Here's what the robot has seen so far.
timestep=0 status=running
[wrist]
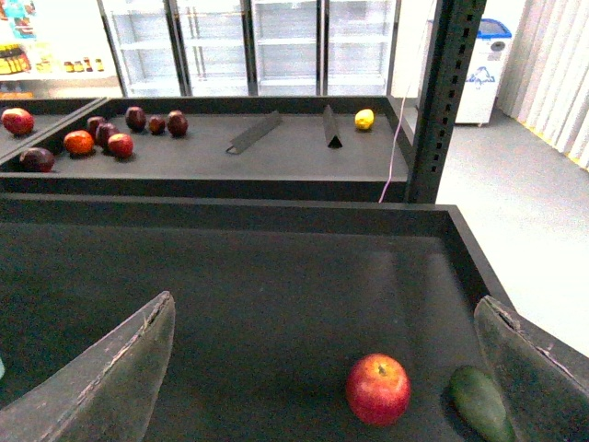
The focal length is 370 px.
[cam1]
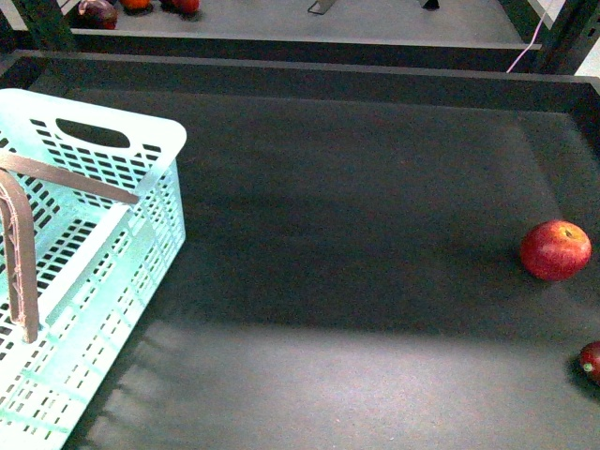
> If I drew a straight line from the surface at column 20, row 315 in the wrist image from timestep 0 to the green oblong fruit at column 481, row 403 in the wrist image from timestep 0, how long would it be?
Roughly 729 mm.
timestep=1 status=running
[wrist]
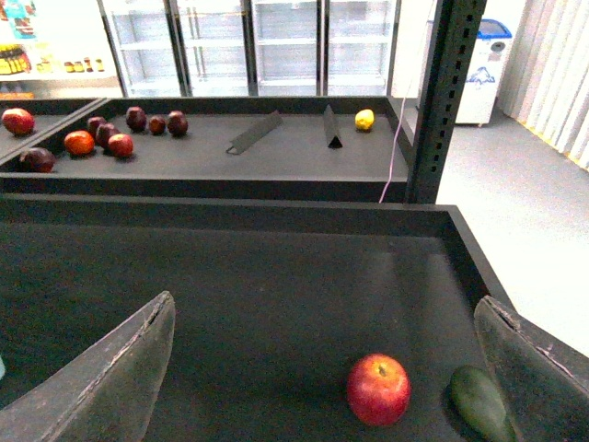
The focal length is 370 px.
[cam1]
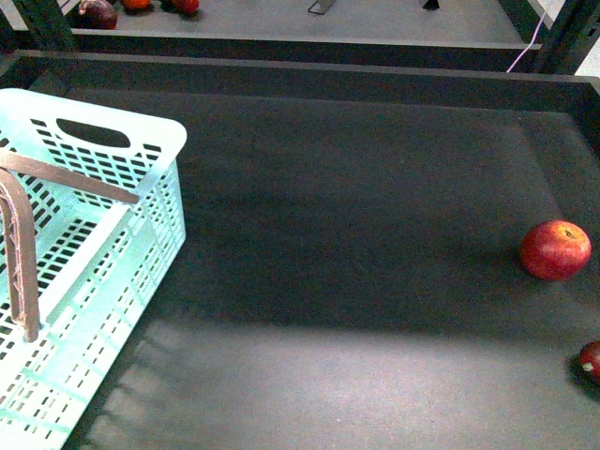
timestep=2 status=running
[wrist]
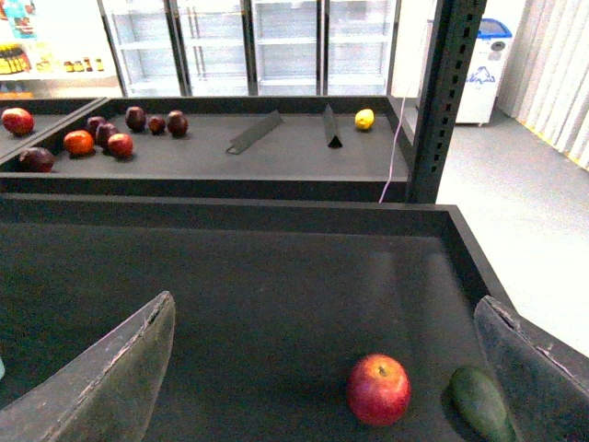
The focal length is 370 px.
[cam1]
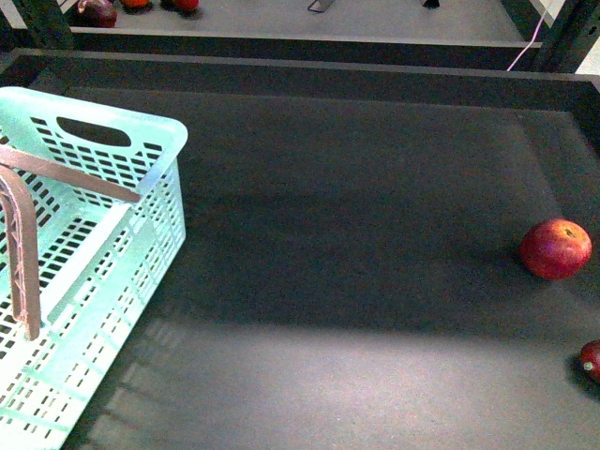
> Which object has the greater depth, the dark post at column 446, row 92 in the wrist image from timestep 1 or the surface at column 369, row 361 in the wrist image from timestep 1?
The dark post at column 446, row 92 in the wrist image from timestep 1 is the more distant one.
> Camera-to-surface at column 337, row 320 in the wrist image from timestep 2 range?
Approximately 615 mm.
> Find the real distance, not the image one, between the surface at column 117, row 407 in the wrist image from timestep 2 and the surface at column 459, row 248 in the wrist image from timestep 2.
Just about 719 mm.
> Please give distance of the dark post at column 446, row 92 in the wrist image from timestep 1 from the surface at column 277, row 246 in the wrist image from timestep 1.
About 445 mm apart.
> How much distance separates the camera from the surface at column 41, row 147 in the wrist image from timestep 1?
Around 1167 mm.
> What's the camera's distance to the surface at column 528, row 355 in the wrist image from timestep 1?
79 mm from the camera.
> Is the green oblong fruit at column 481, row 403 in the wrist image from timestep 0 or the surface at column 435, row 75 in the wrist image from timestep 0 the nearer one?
That's the green oblong fruit at column 481, row 403 in the wrist image from timestep 0.
